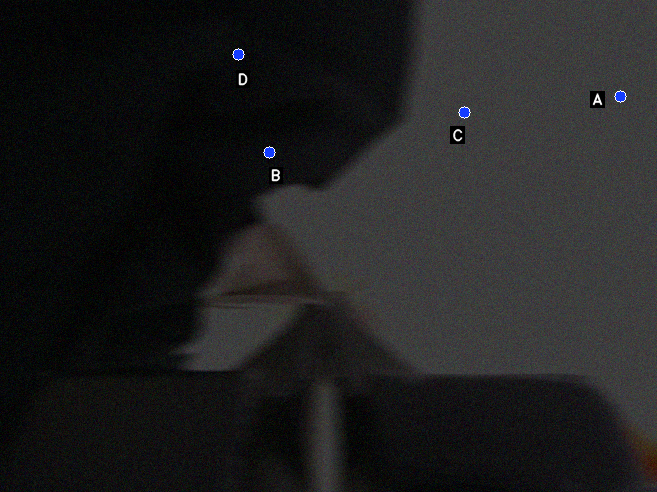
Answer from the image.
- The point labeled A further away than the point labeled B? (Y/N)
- Y.
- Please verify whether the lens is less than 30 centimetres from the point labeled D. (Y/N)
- Y.
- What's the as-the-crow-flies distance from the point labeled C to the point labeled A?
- Approximately 9.4 centimetres.
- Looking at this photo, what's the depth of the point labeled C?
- Approximately 22.9 centimetres.
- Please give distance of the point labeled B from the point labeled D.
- Approximately 3.7 centimetres.
